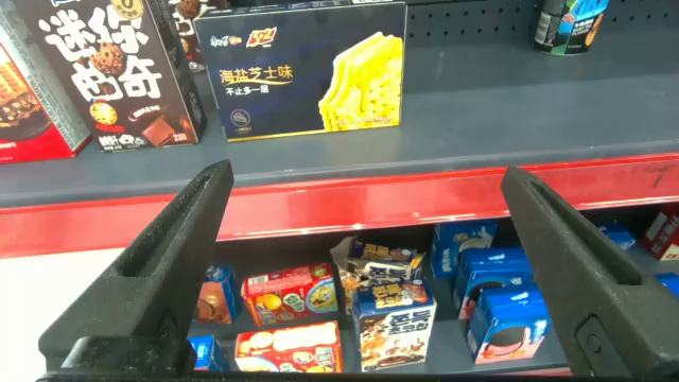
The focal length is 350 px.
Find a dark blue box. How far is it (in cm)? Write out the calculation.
Position in the image: (313, 69)
Edges: (210, 78), (403, 60)
Span in pixels = √((403 - 210)² + (78 - 60)²) = 194 px
True span ≈ 15.0 cm
Depth = focal length × true span / span in pixels = 350 × 15.0 / 194 = 27.1 cm
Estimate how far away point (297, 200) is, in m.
0.253
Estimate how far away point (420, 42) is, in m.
0.488
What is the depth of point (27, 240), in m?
0.262
